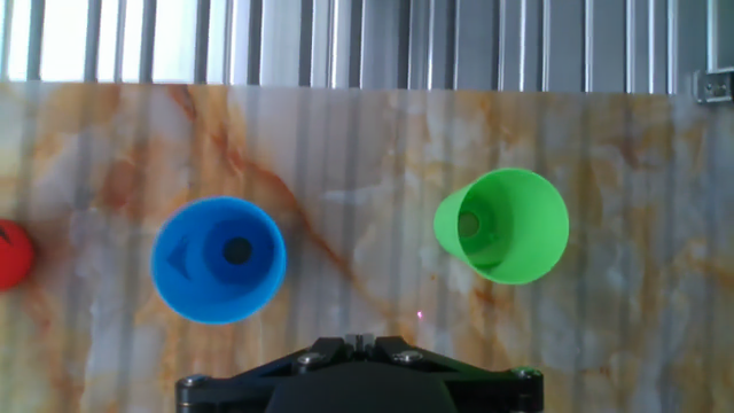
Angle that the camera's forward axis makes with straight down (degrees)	8 deg
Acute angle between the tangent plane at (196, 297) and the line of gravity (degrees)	7 deg
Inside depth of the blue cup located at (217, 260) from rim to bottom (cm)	9 cm
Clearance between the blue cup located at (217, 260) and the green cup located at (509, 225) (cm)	11 cm
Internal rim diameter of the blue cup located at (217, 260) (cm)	7 cm
